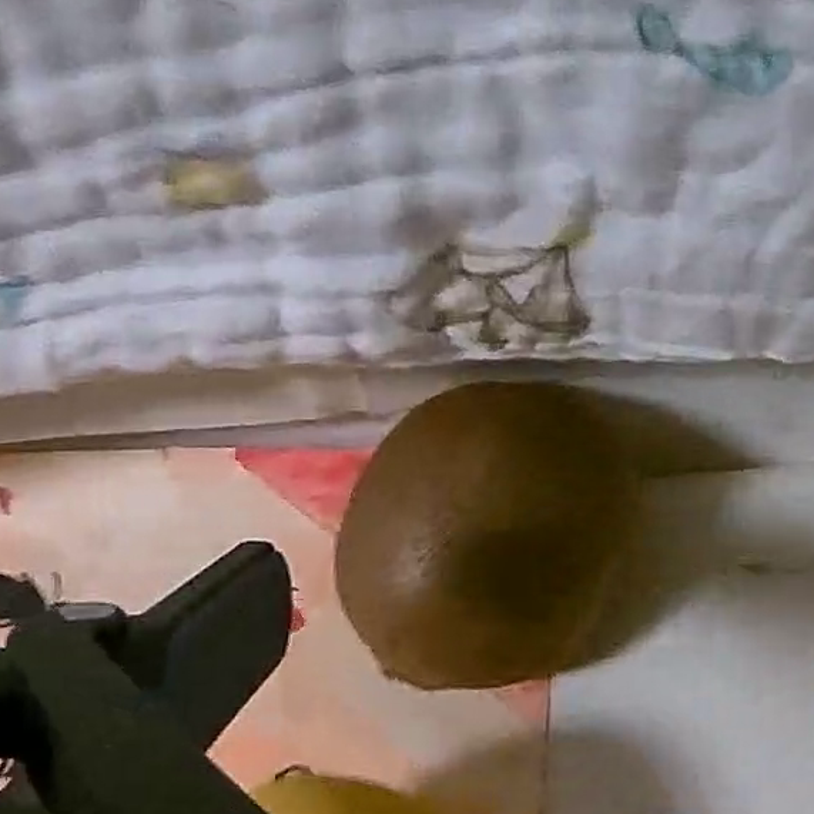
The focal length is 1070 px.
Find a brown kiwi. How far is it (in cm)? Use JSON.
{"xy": [486, 522], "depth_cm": 19.4}
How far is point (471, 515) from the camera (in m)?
0.194
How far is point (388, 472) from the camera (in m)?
0.201
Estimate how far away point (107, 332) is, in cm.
18.2
